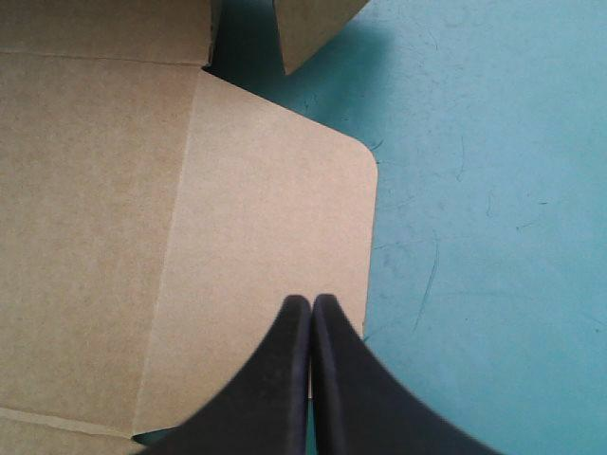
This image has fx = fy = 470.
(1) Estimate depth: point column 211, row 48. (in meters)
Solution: 0.273 m
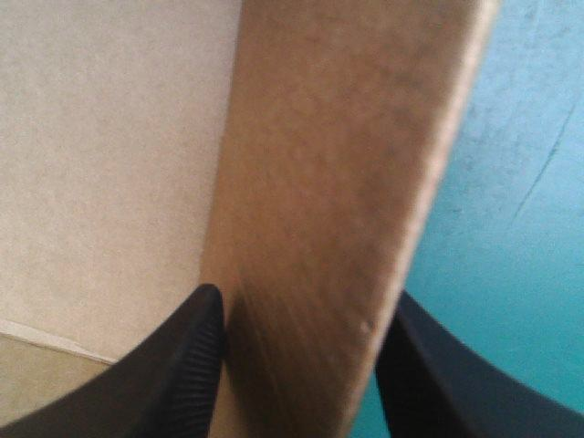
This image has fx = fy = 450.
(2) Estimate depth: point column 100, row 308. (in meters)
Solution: 0.191 m
